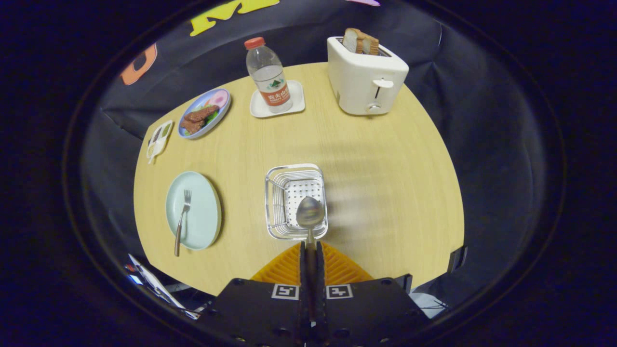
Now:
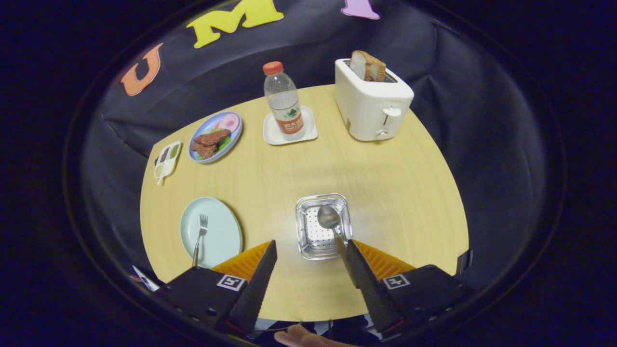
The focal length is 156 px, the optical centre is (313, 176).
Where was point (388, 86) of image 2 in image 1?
[380, 59]
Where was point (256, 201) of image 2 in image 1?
[237, 175]
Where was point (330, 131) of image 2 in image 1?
[319, 104]
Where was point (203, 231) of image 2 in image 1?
[187, 207]
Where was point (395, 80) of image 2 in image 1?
[389, 55]
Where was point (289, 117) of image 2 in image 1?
[273, 89]
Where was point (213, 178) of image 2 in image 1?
[199, 153]
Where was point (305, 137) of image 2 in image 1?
[292, 109]
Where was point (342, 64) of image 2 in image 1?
[333, 41]
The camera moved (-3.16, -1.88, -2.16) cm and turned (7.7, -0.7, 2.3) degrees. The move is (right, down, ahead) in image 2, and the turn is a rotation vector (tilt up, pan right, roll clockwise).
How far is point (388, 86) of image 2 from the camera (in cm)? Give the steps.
Same point in image 1: (380, 59)
Lens distortion: too large to triangulate
Depth by eye ≈ 20.5 cm
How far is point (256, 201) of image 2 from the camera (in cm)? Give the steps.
Same point in image 1: (237, 175)
Lens distortion: too large to triangulate
Depth by eye ≈ 32.2 cm
